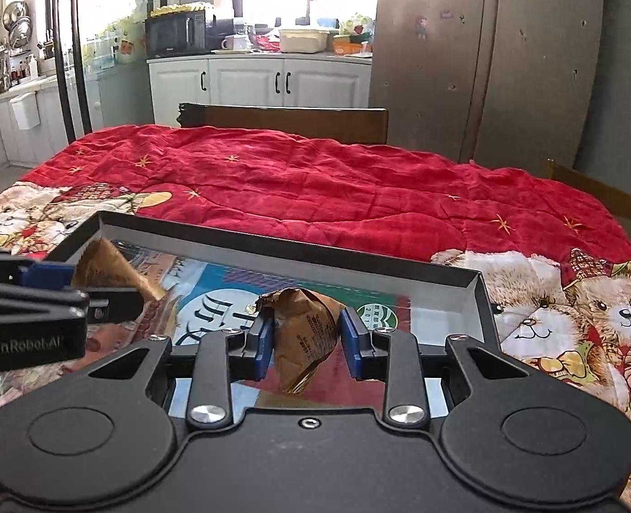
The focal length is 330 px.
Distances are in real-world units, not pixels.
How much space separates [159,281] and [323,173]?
0.797ft

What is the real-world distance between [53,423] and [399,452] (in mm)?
62

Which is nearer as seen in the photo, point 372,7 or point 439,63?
point 439,63

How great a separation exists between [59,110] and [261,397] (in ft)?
8.468

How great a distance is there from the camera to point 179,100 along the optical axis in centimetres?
174.4

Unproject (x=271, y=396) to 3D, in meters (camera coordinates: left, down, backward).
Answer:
(0.024, 0.079, -0.178)

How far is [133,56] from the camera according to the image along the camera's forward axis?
163.4 centimetres

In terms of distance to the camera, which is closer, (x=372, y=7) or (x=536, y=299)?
(x=536, y=299)

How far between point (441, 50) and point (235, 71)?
107.8 centimetres

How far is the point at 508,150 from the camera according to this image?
44.06 inches

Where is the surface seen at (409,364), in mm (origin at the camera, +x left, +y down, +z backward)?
(-23, 26, -78)

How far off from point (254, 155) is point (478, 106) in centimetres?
102.9

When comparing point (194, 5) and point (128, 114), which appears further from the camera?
point (128, 114)

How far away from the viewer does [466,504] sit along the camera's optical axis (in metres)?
0.036

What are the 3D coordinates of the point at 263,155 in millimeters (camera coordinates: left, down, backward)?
(69, -134, -435)

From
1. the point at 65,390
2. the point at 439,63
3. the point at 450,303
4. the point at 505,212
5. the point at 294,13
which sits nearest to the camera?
the point at 65,390

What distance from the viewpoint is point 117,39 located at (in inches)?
57.57

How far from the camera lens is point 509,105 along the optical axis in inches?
40.39

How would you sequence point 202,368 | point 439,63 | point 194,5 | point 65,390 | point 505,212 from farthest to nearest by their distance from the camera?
1. point 194,5
2. point 439,63
3. point 505,212
4. point 202,368
5. point 65,390

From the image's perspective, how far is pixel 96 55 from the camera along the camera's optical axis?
137.1cm

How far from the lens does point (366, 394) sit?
18.1 centimetres

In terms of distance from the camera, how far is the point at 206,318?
219 mm

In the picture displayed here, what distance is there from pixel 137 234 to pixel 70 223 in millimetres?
131
